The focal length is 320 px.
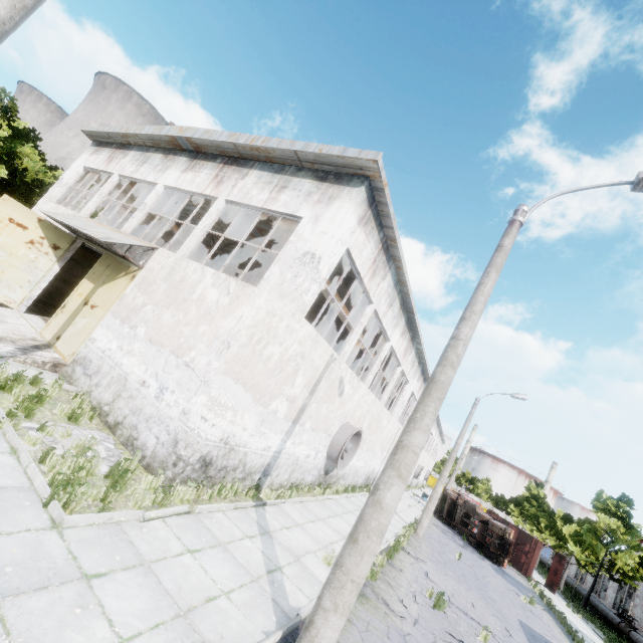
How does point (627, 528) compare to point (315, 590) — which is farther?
point (627, 528)

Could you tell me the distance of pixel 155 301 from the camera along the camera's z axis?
1053 centimetres

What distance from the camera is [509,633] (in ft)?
37.7

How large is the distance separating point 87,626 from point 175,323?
718 cm

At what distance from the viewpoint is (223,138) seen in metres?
12.3

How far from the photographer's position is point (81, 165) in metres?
17.9

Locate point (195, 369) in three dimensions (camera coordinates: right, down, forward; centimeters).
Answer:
(-341, 129, 870)

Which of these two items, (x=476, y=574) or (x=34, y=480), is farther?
(x=476, y=574)

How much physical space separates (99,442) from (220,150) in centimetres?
1120

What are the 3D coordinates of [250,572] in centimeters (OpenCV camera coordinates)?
(-141, 500, 641)

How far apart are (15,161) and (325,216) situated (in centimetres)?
2442

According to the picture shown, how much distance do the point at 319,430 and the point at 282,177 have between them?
973 cm

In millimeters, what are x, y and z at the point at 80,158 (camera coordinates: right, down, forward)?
(-13811, -9371, 18453)

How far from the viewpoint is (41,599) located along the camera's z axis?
3713 millimetres

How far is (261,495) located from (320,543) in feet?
7.60

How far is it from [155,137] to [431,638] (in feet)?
68.0

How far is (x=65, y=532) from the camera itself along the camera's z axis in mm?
4781

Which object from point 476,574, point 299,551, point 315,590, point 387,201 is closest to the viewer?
point 315,590

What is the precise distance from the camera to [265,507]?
9883mm

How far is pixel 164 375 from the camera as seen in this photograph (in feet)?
29.5

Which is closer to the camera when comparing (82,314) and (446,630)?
(446,630)

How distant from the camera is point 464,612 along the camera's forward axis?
35.4 ft

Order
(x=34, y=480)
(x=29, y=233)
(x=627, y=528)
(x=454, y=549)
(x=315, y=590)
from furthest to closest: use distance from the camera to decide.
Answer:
(x=627, y=528)
(x=454, y=549)
(x=29, y=233)
(x=315, y=590)
(x=34, y=480)
